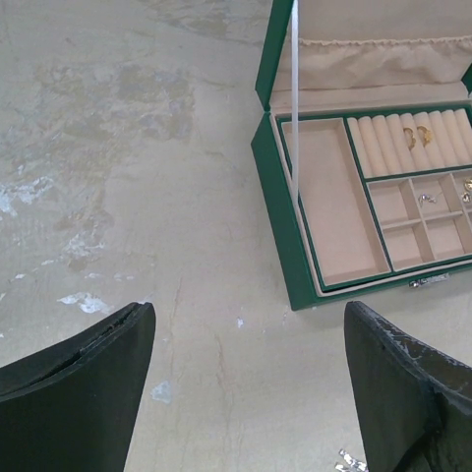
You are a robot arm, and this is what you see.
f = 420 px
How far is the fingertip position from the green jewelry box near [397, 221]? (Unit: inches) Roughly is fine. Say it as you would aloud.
Eleven inches.
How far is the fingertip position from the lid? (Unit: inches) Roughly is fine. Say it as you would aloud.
Twelve inches.
